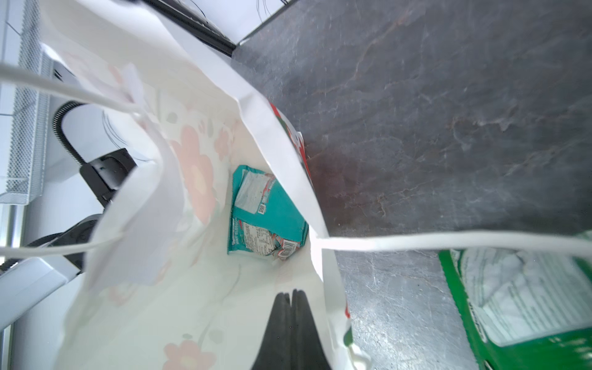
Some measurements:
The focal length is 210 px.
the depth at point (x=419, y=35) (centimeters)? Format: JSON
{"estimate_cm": 20.9}
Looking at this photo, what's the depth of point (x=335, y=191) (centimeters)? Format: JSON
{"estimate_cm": 26.7}
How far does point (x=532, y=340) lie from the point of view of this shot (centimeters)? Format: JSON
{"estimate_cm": 10.0}
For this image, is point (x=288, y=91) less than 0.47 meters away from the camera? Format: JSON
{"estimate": true}
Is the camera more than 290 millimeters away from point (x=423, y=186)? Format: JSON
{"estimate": false}
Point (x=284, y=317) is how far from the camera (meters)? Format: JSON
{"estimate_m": 0.076}
